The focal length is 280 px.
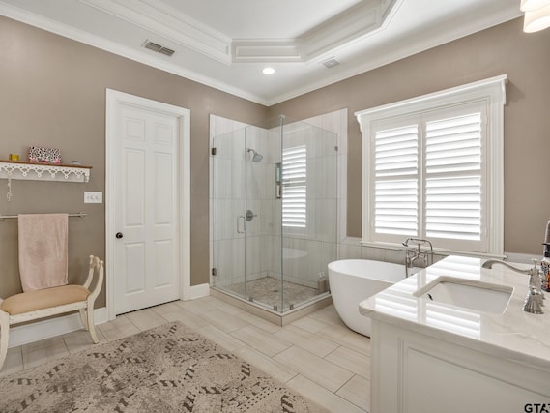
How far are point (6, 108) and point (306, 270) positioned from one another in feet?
10.8

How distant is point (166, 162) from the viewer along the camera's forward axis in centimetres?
340

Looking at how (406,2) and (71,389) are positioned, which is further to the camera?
(406,2)

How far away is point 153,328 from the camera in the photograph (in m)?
2.72

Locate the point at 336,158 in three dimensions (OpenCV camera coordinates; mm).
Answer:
(785, -619, 3660)

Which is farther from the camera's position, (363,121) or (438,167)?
(363,121)

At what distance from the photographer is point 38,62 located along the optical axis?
244cm

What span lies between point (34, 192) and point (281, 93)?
130 inches

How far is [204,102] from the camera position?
3704mm

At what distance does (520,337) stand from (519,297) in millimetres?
429

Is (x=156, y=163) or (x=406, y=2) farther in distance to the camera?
(x=156, y=163)

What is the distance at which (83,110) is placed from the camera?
269 cm

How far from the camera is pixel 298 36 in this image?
3140 mm

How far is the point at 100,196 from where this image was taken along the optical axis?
2.79 meters

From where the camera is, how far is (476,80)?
2673mm

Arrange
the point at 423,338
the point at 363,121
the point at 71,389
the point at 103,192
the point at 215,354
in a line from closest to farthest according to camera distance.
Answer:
the point at 423,338, the point at 71,389, the point at 215,354, the point at 103,192, the point at 363,121

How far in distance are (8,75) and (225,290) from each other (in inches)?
120

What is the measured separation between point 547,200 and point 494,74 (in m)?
1.16

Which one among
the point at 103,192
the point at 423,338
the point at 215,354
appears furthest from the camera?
the point at 103,192

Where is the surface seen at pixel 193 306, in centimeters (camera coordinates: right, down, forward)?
(-98, 120, 335)

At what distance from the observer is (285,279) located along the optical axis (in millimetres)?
3149

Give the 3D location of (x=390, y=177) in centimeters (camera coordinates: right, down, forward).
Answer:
(127, -32, 320)

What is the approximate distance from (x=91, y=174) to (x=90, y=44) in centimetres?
130
